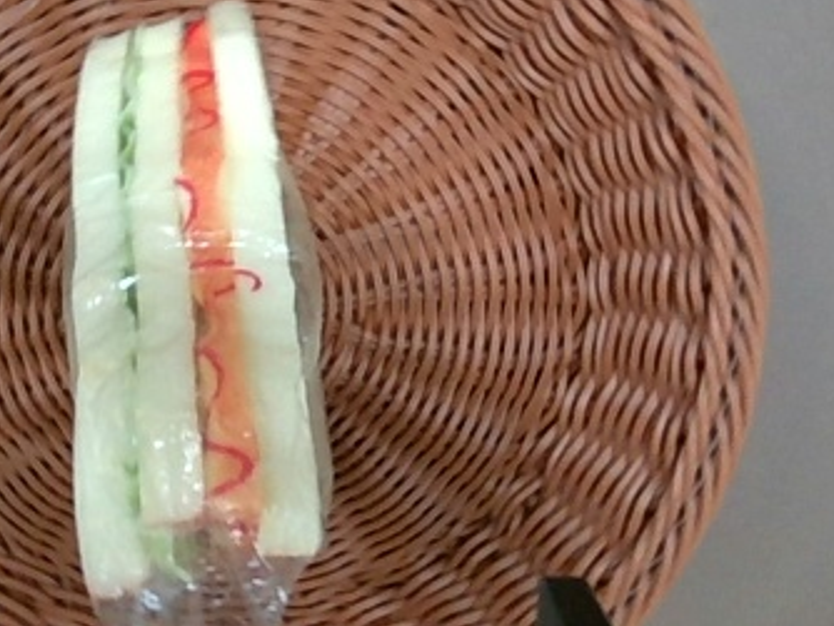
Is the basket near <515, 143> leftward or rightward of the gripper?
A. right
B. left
A
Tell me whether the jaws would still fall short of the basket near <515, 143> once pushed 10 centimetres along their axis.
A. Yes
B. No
A
